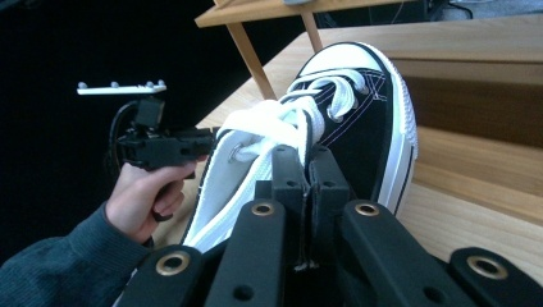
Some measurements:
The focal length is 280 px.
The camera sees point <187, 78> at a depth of 1.157 meters.
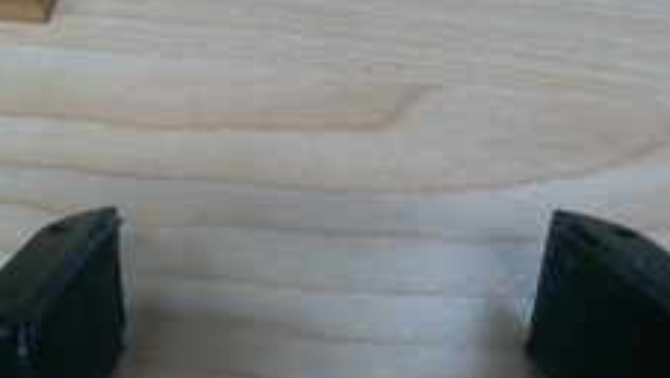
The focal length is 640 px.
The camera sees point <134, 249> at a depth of 0.110 meters.
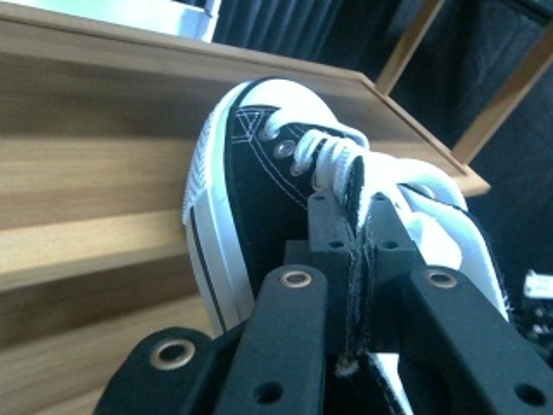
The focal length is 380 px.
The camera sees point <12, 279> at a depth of 0.139 meters.
